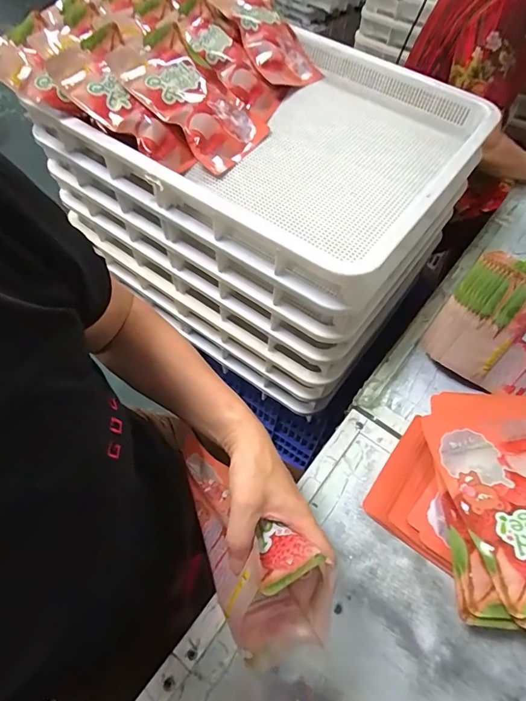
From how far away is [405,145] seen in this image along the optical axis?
28.03 inches

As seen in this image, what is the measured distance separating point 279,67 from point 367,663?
2.886 feet

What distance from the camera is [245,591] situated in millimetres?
325

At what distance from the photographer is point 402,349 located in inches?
26.06

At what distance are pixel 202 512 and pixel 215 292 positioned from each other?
37.2 cm

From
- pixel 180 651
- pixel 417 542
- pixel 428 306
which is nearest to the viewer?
pixel 180 651

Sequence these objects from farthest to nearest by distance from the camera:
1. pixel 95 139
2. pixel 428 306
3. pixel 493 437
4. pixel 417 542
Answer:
pixel 428 306, pixel 95 139, pixel 493 437, pixel 417 542

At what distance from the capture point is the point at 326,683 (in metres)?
0.428

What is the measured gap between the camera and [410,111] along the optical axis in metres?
0.746

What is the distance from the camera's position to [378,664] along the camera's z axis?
17.32 inches

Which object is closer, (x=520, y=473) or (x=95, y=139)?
(x=520, y=473)

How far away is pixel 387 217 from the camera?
591 mm

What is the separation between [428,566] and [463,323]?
32.3 centimetres

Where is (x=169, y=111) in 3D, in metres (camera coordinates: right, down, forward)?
(-0.131, -0.336, 0.597)

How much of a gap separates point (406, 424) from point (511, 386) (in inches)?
6.42

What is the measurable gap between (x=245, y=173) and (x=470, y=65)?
46.1cm

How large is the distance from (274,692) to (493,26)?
1.029 meters

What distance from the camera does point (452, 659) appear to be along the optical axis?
1.464 ft

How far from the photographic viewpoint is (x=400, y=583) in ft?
1.586

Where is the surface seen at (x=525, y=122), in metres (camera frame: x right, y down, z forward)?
(0.693, -0.600, 1.121)

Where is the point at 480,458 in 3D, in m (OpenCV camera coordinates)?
(0.270, 0.135, 0.528)
